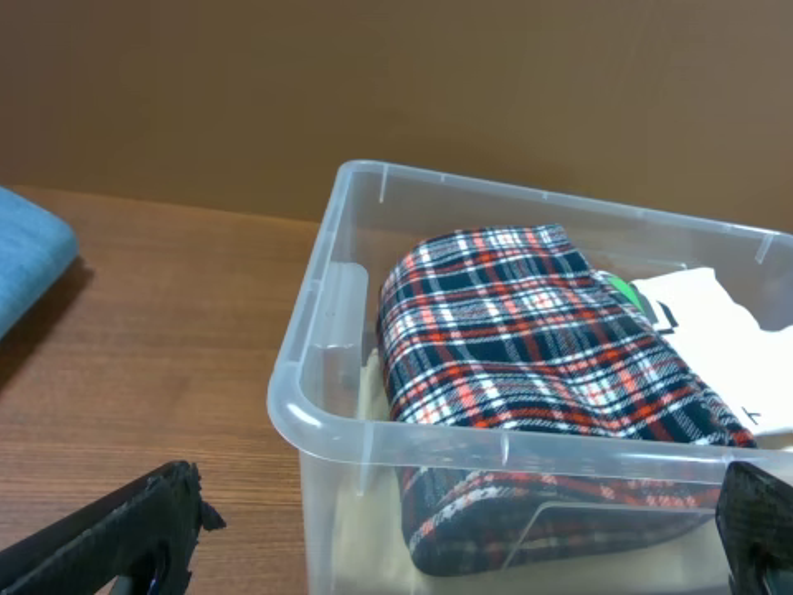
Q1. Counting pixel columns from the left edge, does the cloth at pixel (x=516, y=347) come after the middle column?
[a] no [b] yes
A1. b

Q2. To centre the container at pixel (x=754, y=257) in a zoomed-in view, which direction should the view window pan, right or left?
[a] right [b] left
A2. a

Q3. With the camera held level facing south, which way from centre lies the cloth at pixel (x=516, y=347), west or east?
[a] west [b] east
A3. a

